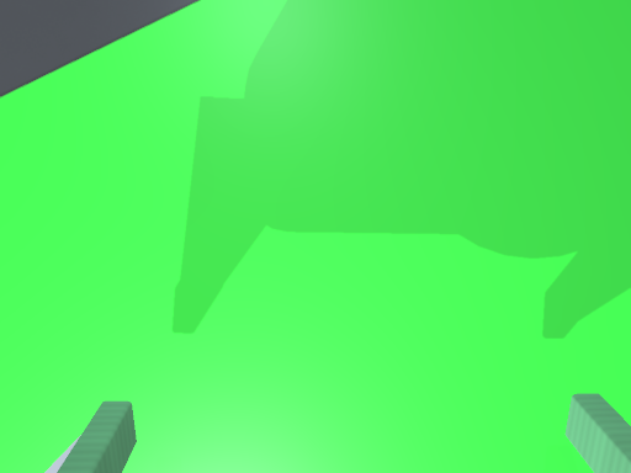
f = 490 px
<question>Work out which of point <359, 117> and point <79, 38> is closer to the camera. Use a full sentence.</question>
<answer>In this photo, of point <359, 117> and point <79, 38>, the one closer to the camera is point <359, 117>.</answer>
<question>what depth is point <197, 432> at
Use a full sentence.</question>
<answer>Point <197, 432> is at a depth of 128 mm.</answer>
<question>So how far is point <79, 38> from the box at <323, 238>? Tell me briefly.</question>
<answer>Straight-line distance, point <79, 38> to the box at <323, 238>: 132 mm.</answer>
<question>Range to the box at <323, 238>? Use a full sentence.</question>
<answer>The box at <323, 238> has a depth from the camera of 130 mm.</answer>
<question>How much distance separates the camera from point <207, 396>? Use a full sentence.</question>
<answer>The camera depth at point <207, 396> is 128 mm.</answer>
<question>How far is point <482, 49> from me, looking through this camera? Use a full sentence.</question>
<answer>The image puts point <482, 49> at a depth of 132 mm.</answer>
